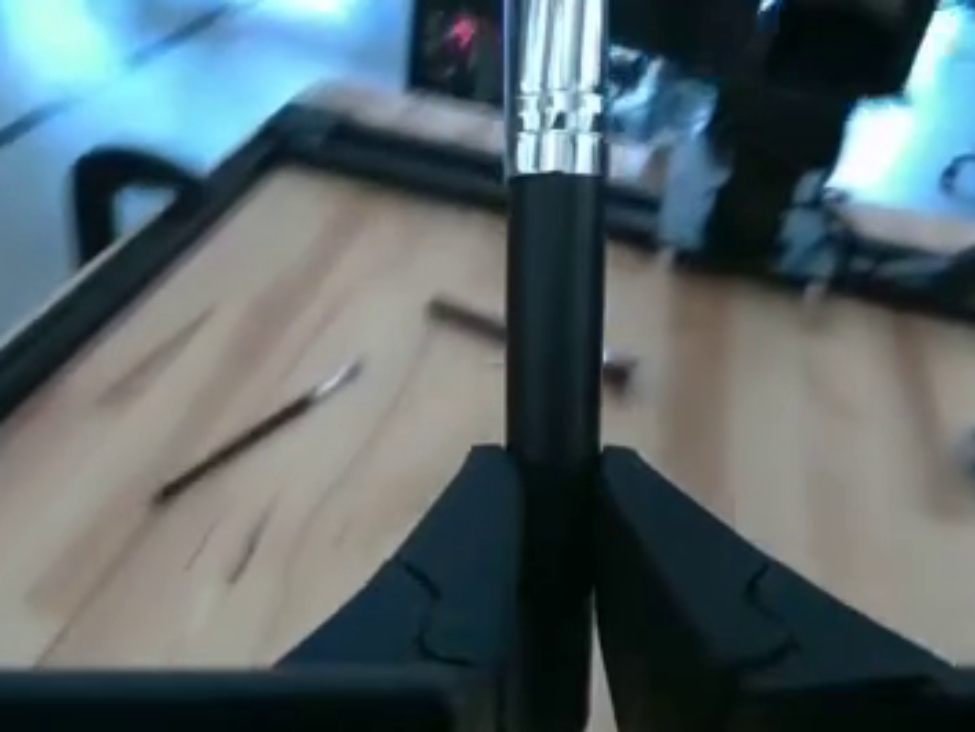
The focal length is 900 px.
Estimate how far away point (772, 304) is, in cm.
63.1
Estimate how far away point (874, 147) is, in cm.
281.4
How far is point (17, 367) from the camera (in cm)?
46.1
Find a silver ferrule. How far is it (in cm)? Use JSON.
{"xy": [554, 17], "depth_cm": 10.8}
